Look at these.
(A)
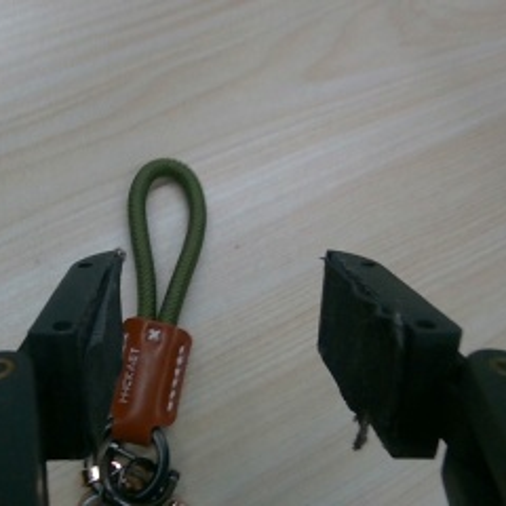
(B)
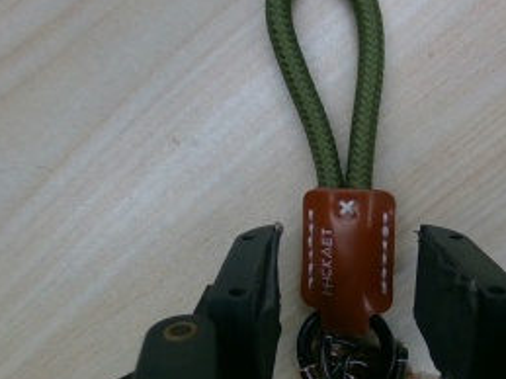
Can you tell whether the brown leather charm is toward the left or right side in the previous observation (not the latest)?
Left.
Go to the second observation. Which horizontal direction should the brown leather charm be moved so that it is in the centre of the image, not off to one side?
Left.
